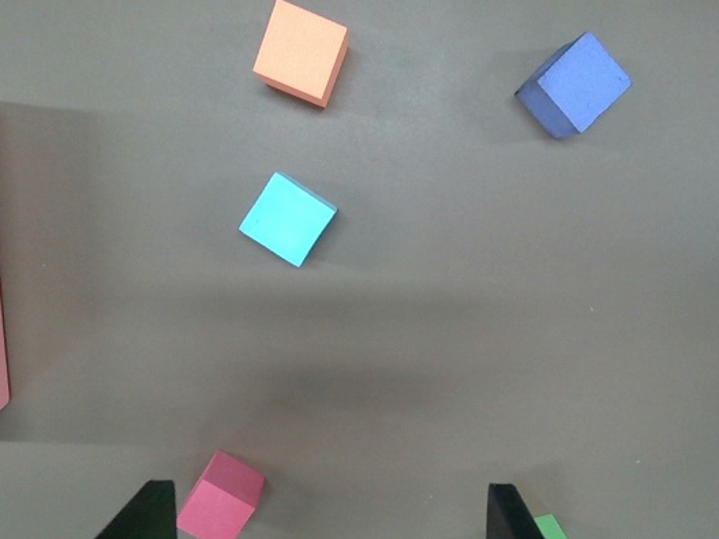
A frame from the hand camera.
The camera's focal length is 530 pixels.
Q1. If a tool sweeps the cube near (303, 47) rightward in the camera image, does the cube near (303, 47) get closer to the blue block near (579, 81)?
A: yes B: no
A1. A

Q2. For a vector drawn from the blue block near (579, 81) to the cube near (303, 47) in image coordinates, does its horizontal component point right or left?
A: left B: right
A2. A

